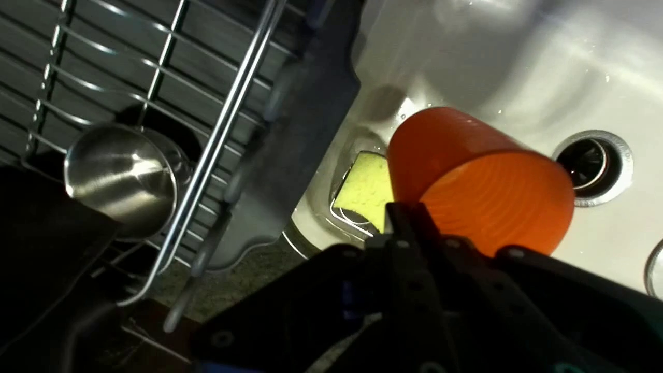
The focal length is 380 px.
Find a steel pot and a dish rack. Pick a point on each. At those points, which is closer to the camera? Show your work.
Steel pot: at (122, 181), depth ≈ 29.1 cm
Dish rack: at (223, 119), depth ≈ 24.0 cm
Comparison: 24.0 < 29.1
Closer to the camera: dish rack
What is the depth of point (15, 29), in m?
0.325
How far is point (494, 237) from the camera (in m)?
0.194
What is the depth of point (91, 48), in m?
0.323
